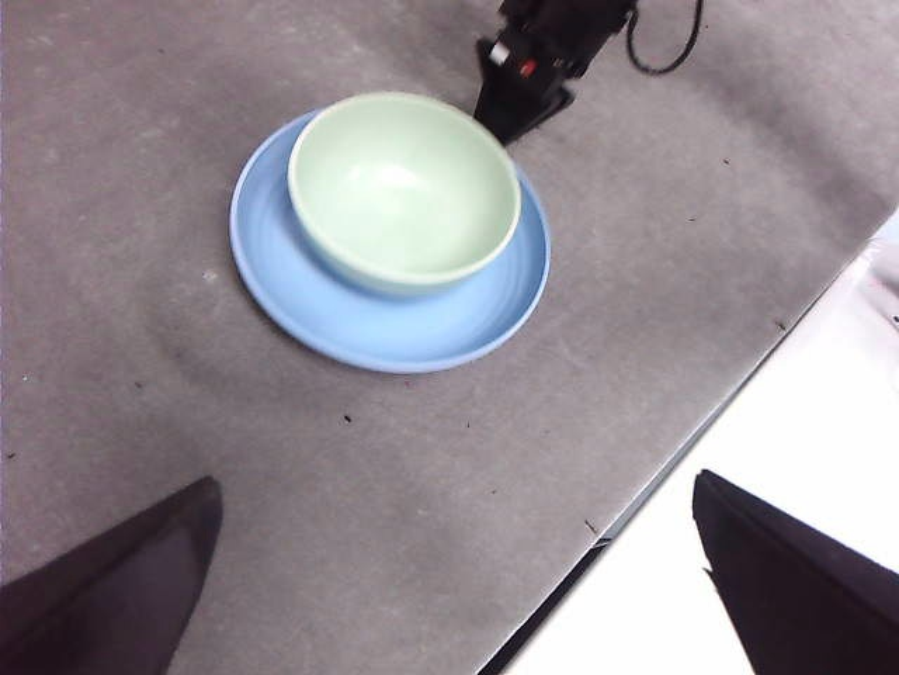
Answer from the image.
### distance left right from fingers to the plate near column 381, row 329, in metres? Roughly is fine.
left 0.05 m

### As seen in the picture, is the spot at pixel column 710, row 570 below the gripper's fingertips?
yes

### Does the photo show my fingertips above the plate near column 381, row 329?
no

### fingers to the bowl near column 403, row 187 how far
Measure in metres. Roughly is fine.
0.36 m

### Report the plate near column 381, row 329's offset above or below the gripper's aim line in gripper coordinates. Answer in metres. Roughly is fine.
down 0.07 m

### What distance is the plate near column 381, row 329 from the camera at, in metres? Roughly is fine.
0.40 m

